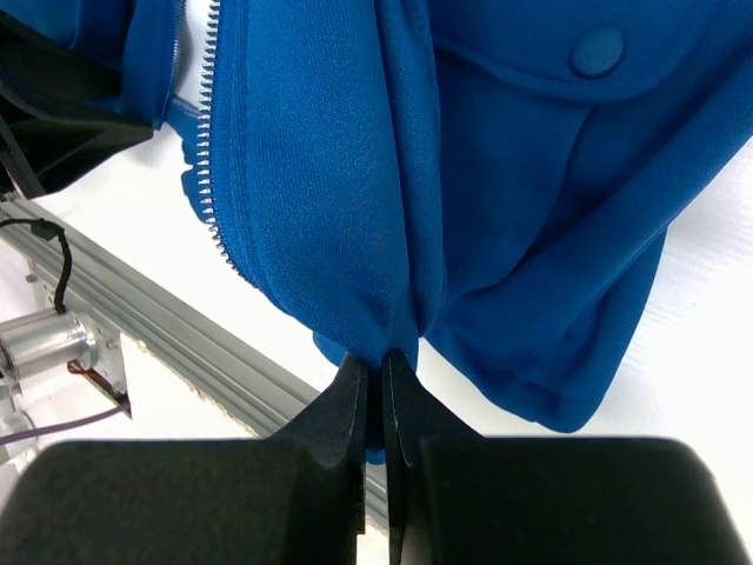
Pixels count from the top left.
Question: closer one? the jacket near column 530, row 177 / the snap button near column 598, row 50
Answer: The snap button.

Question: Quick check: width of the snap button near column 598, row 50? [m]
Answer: 0.014 meters.

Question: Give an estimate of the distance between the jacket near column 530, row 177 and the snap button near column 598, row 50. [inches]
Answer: 1.9 inches.

